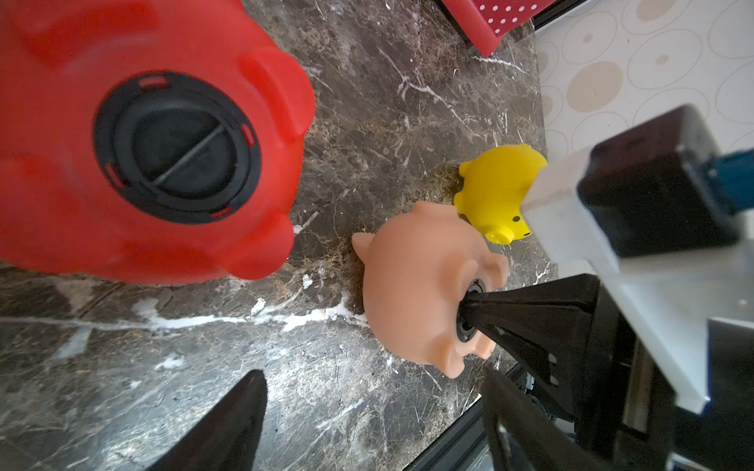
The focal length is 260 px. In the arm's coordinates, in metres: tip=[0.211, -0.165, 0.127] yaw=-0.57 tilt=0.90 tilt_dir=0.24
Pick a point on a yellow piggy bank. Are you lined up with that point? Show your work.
Yellow piggy bank: at (498, 175)
Where the gripper would land if lowered straight down: (260, 331)
Error right in the image ≈ 0.239 m
Error up in the image ≈ 0.142 m
Image right, in the arm's axes = (cos(yaw), sin(yaw)) = (cos(-0.57), sin(-0.57)) = (0.842, -0.540)
Image up, in the arm's axes = (-sin(yaw), cos(yaw)) = (0.540, 0.842)
Move = error right × image right + error up × image up = 0.239 × (0.842, -0.540) + 0.142 × (0.540, 0.842) = (0.278, -0.009) m
New position = tip + move = (0.211, -0.165) + (0.278, -0.009) = (0.489, -0.174) m
Length of the move = √(0.278² + (-0.009)²) = 0.278 m
Lined up (within 0.02 m)? 0.278 ≥ 0.02, so no
